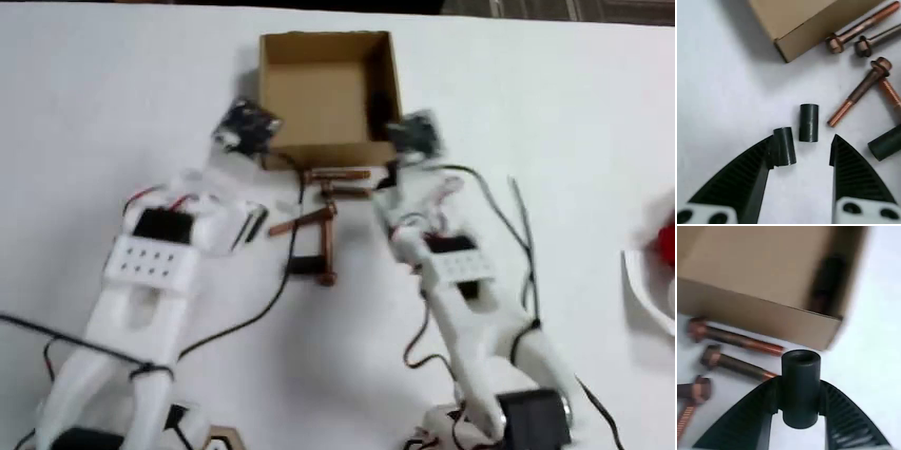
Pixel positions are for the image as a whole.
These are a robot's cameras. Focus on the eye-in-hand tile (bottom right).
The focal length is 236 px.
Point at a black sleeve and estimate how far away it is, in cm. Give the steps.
Location: (800, 383)
Endpoints: (798, 429), (802, 350)
Size in pixels = sqrt((802 - 798)**2 + (429 - 350)**2) = 79 px
Physical size ~ 4.1 cm
Depth = focal length * physical size / size in pixels = 236 * 4.1 / 79 = 12.2 cm
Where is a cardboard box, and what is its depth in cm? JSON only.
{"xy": [757, 272], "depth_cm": 20.7}
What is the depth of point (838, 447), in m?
0.082
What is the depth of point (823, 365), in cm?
18.5
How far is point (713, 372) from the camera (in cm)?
17.5
